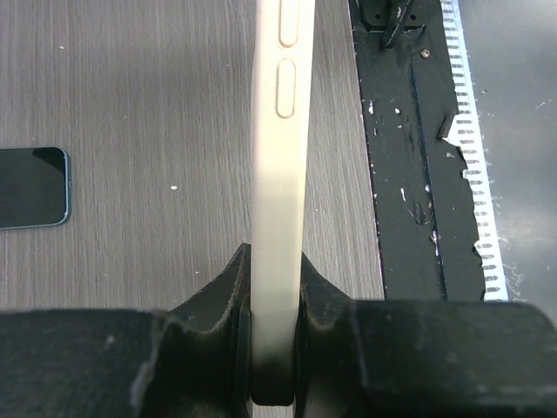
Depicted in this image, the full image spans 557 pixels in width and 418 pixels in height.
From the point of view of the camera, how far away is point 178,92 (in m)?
0.328

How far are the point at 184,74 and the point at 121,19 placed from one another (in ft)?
0.274

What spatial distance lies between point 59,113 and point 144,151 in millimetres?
85

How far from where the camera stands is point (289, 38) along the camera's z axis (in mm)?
69

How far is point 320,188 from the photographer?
33.1cm

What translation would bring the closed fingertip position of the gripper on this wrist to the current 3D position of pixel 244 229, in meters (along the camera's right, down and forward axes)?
(-0.028, -0.001, 0.167)

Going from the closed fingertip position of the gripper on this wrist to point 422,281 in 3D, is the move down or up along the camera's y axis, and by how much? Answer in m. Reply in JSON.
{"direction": "down", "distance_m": 0.050}

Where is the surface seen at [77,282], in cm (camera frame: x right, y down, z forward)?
(-17.3, 6.2, 29.1)

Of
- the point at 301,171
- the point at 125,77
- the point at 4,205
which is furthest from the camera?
the point at 125,77

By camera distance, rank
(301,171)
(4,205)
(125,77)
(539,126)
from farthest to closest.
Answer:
1. (539,126)
2. (125,77)
3. (4,205)
4. (301,171)

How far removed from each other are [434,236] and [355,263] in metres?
0.086

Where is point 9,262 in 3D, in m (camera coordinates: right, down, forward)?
(-0.230, 0.044, 0.287)

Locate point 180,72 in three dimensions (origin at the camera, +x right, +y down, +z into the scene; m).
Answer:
(-0.096, -0.134, 0.331)

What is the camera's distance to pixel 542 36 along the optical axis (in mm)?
389

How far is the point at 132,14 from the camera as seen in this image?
33.4cm

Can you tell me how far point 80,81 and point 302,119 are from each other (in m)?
0.327

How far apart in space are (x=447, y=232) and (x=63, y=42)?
0.415 m

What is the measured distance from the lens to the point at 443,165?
34.7 centimetres

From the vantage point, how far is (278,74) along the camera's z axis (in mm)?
71

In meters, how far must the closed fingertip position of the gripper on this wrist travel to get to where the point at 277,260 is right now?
0.071

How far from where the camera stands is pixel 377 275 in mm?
325

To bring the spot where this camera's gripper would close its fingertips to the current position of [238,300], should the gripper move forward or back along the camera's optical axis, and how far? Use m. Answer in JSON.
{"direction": "back", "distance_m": 0.064}

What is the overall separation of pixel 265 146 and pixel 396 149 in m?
0.304

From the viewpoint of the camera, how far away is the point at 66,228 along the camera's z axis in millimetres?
297

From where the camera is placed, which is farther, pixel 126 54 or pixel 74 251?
pixel 126 54

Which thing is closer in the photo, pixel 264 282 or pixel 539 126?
pixel 264 282
